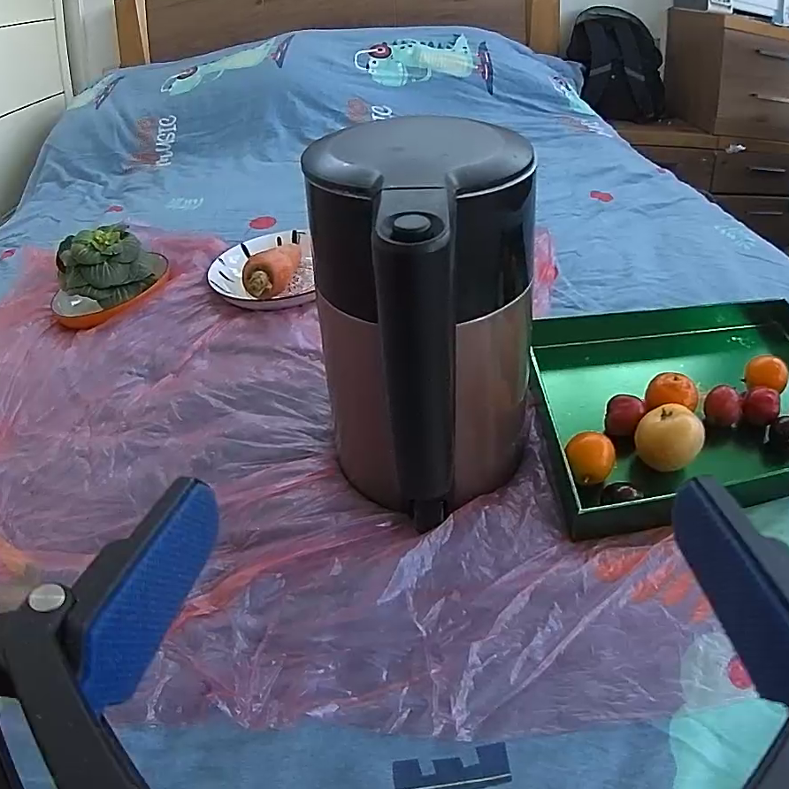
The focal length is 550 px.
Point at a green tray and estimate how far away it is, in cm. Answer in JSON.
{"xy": [586, 361], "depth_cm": 48.8}
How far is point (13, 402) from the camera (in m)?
0.430
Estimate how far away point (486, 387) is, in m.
0.321
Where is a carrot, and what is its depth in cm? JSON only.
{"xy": [266, 273], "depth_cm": 53.0}
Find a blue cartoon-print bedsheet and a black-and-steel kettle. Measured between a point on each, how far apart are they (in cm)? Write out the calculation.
Blue cartoon-print bedsheet: at (193, 145), depth ≈ 113.3 cm
Black-and-steel kettle: at (418, 205), depth ≈ 21.6 cm
Gap in the image plane ≈ 68.3 cm
Depth gap = 113.3 - 21.6 = 91.7 cm
Straight-line distance = √(gap in the image plane² + depth gap²) = √(68.3² + 91.7²) = 114.3 cm
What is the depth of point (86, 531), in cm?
32.5
